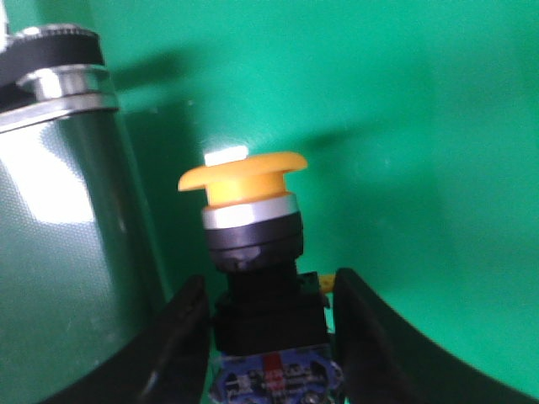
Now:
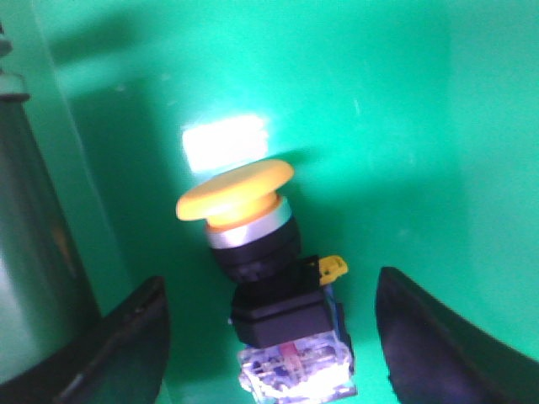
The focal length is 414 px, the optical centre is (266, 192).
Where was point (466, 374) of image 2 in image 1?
on the gripper
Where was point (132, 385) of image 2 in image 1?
on the gripper
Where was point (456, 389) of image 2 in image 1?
on the gripper
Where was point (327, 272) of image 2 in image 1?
moved
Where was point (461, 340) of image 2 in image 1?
on the gripper
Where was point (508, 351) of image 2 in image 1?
on the gripper
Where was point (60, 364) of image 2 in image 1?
on the gripper
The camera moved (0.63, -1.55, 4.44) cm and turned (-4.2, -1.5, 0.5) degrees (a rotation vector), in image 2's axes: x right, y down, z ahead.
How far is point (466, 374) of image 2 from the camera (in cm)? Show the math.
Same point in image 1: it moves with the camera, so can't triangulate
Depth ≈ 6.8 cm
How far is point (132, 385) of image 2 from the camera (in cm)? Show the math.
Same point in image 1: it moves with the camera, so can't triangulate
Depth ≈ 8.8 cm
